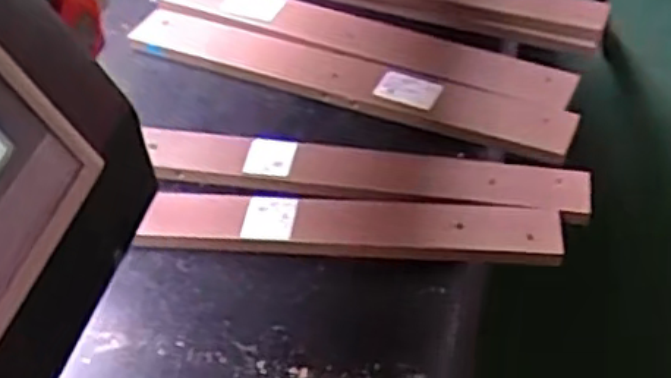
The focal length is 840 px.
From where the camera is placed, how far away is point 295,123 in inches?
33.97

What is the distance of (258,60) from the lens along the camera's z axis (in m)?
0.946

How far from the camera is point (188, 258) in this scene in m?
0.748

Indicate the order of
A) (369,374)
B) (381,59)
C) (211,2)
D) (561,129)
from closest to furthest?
1. (369,374)
2. (561,129)
3. (381,59)
4. (211,2)

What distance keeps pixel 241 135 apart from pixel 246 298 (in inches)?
7.92

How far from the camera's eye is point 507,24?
0.992 metres

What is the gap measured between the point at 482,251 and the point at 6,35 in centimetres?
48.4

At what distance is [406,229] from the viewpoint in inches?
29.17

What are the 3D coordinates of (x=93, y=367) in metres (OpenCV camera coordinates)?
(-0.191, 0.140, 0.675)

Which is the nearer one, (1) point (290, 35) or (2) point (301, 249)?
(2) point (301, 249)

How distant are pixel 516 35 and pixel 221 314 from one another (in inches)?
19.93

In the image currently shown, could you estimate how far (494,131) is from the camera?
84.0 cm

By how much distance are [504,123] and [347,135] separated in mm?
158

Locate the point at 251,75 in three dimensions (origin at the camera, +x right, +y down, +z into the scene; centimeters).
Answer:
(-9.4, -12.7, 94.0)

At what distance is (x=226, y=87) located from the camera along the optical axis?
932 mm

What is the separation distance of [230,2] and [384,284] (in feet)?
1.608

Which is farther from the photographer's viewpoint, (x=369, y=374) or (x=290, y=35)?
(x=290, y=35)

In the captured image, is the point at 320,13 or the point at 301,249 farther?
the point at 320,13

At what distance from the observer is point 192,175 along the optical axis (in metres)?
0.816

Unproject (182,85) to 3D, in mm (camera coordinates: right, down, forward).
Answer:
(-170, -115, 938)

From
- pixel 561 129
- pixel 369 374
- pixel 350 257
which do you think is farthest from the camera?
pixel 561 129

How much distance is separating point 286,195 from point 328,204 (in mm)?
48

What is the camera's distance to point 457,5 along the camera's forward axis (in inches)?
39.43
